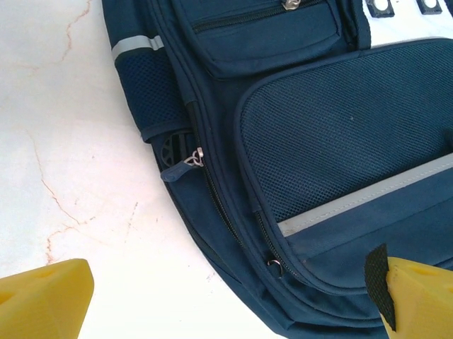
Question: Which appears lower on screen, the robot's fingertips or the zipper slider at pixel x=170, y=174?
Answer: The robot's fingertips

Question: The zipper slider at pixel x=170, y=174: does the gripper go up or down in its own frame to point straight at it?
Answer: Down

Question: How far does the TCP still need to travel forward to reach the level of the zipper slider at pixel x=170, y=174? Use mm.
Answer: 116 mm

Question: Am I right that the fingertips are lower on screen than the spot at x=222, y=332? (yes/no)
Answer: No

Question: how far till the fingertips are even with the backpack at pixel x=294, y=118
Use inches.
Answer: 5.0 in

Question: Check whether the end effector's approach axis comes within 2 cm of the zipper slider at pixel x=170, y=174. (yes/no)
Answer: No

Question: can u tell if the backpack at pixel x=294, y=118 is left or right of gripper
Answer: Right

